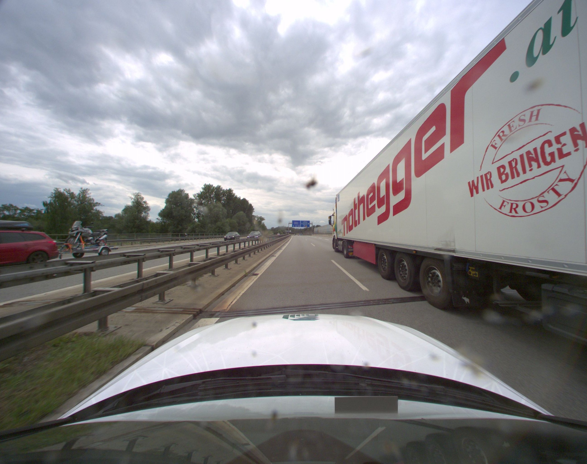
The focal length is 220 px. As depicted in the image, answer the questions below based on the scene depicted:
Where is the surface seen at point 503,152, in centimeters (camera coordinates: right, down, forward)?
(255, -95, 272)

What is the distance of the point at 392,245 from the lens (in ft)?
19.7

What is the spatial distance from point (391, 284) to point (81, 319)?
6361mm

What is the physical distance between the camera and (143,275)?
6.11m

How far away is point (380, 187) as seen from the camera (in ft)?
22.2

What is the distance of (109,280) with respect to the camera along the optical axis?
593 centimetres

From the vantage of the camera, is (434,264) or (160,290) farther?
(434,264)

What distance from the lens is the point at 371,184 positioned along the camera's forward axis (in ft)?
25.0

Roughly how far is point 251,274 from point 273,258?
4.91 metres

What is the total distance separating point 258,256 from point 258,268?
378 centimetres

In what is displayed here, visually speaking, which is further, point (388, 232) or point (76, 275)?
point (388, 232)

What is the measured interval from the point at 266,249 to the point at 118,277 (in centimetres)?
1222

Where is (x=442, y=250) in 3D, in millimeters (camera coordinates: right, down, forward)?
(2619, 348, 3960)

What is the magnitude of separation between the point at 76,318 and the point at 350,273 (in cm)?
713

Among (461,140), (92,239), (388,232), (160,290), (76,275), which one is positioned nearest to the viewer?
(461,140)

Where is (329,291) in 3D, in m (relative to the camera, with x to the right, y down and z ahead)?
(0.84, 1.55, 5.75)

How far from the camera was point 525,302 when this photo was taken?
104 inches

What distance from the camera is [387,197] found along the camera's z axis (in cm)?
630

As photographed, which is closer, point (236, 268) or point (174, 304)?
point (174, 304)

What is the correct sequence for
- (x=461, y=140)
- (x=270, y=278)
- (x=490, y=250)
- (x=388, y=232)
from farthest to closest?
1. (x=270, y=278)
2. (x=388, y=232)
3. (x=461, y=140)
4. (x=490, y=250)

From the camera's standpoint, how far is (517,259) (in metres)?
2.54

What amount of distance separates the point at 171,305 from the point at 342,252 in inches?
453

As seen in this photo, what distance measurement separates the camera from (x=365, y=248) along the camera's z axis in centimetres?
872
